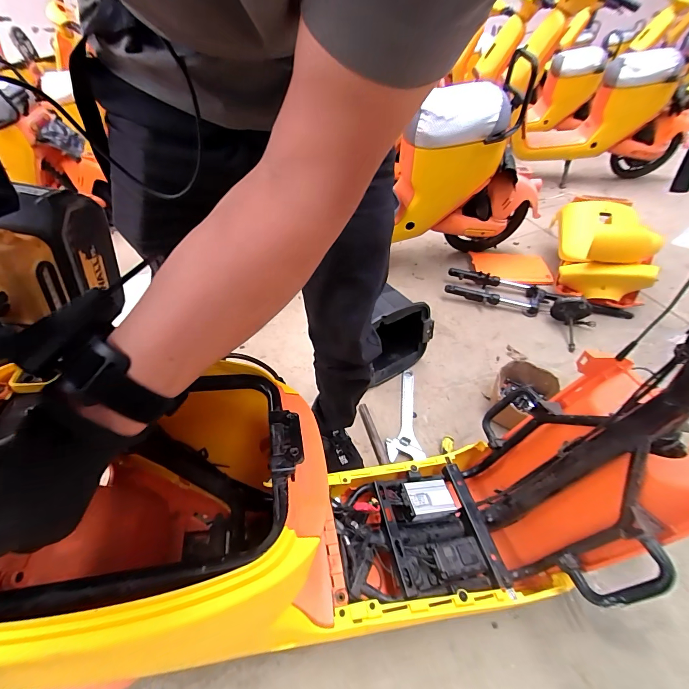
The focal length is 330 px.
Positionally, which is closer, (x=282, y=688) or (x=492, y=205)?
(x=282, y=688)

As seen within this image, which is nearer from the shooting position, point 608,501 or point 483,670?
point 608,501

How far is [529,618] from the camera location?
643 millimetres

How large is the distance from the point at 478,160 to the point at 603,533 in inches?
48.60

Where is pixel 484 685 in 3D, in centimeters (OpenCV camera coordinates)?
(24.1, 58.9, 57.6)

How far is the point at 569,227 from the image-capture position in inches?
59.65

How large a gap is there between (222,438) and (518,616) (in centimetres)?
66.4

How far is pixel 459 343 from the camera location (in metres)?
1.263

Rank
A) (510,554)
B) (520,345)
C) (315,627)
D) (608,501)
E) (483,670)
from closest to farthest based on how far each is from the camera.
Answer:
1. (315,627)
2. (608,501)
3. (483,670)
4. (510,554)
5. (520,345)

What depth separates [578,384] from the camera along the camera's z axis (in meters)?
0.671

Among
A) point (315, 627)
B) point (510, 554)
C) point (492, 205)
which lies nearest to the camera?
point (315, 627)

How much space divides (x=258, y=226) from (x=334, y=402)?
0.530m

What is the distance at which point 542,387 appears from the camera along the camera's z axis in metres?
0.971

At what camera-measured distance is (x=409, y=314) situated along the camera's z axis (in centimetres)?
105.8

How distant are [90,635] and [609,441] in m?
0.655

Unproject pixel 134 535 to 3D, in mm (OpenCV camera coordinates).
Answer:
(-291, 264, 451)

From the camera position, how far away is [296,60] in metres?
0.183

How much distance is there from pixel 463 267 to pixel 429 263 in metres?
0.160

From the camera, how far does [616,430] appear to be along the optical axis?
523 millimetres

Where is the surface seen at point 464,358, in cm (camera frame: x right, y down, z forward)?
(42.9, 5.3, 120.1)

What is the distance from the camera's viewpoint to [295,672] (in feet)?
1.954

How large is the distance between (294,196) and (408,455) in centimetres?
79.5

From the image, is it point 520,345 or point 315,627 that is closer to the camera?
point 315,627
